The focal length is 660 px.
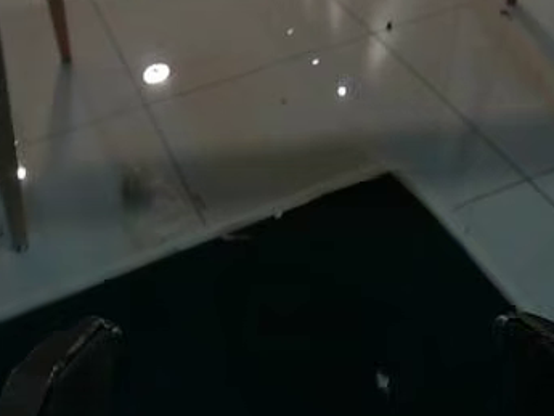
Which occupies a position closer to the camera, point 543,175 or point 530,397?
point 530,397

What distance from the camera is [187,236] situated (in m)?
1.114

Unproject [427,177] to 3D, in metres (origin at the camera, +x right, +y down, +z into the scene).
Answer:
(0.264, -0.052, 1.170)

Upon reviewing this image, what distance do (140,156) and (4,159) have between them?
1.001ft

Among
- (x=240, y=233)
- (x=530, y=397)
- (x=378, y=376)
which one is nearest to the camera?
(x=530, y=397)

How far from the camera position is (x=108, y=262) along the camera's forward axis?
3.576ft

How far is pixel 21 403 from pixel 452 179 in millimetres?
1138

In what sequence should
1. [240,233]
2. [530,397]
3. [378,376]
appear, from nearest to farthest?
[530,397] → [378,376] → [240,233]

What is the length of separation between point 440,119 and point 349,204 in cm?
28.3

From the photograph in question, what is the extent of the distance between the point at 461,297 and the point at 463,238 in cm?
11.8

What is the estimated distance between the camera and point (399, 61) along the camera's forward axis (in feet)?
4.630

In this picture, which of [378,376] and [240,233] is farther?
[240,233]

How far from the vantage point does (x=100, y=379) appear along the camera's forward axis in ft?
0.318

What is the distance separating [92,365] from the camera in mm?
92

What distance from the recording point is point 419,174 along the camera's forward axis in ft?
3.864

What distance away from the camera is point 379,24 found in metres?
1.508

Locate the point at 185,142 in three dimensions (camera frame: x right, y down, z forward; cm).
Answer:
(-17.6, -12.5, 128.5)

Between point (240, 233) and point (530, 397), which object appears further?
point (240, 233)

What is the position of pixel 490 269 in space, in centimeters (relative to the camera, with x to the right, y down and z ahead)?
(32.9, 9.5, 102.4)

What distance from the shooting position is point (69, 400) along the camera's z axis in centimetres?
8.1

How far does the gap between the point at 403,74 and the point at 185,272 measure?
2.093 ft

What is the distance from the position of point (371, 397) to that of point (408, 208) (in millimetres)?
357

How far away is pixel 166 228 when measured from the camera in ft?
3.718
